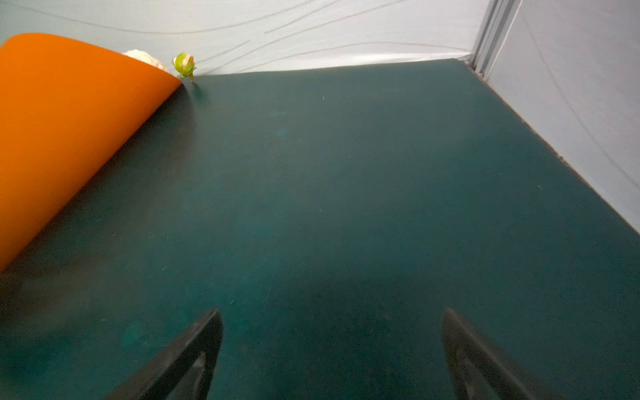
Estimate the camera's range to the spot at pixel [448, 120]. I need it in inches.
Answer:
~11.7 in
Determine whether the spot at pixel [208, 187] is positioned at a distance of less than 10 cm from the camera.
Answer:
no
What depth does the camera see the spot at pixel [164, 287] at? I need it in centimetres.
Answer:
~17.2 cm
